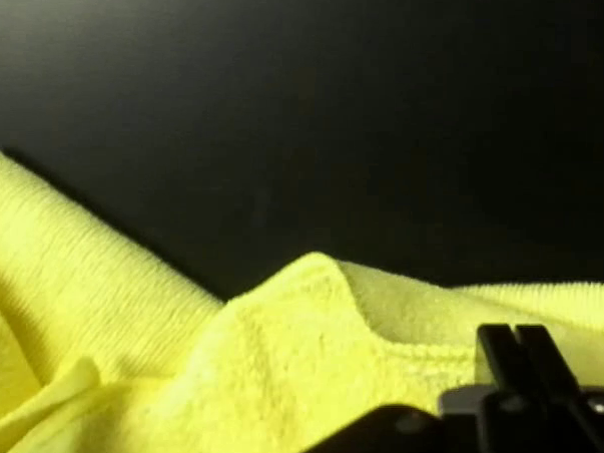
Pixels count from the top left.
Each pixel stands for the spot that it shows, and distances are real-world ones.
Input: distance from point [54, 224] to point [187, 380]?
Output: 7.1 cm
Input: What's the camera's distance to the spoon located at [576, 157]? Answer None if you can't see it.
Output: None
Input: hey which is further back, point [485, 420] or the cloth located at [279, 359]
Answer None if you can't see it.
Output: the cloth located at [279, 359]
Input: Estimate the camera's range to point [320, 202].
Output: 24.8 cm
